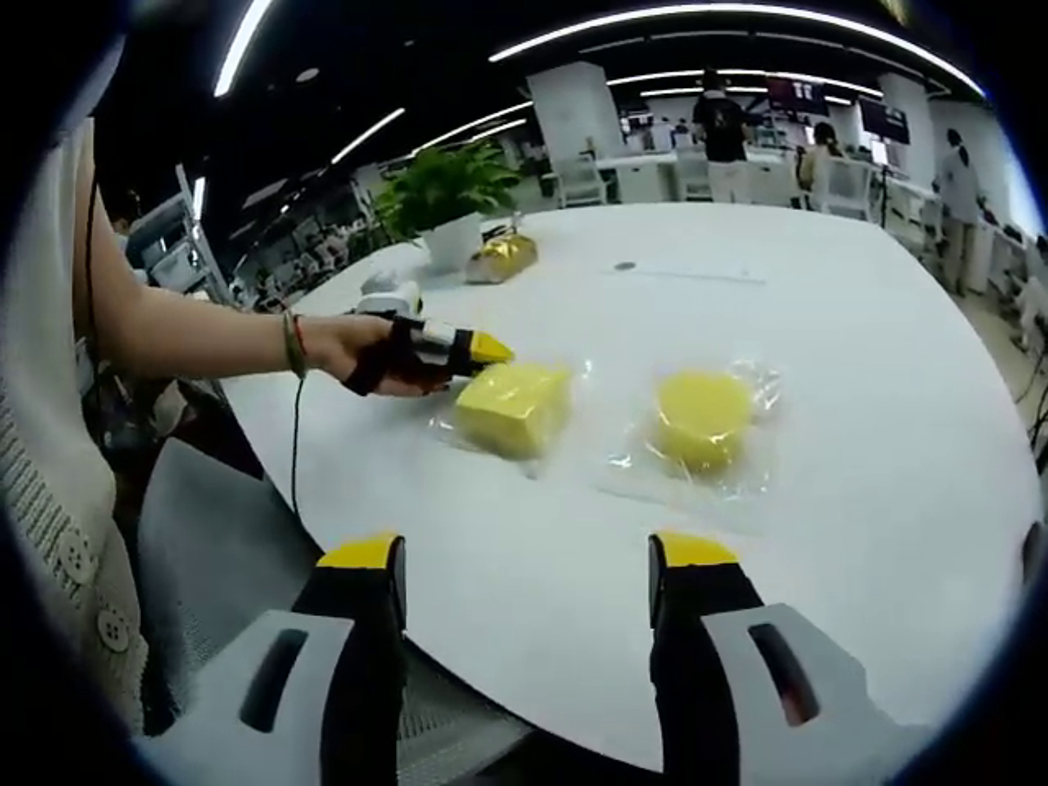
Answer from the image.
What does the square yellow silicone block located at (511, 410) measure across?
Options: 197 millimeters | 105 millimeters | 370 millimeters | 56 millimeters
105 millimeters
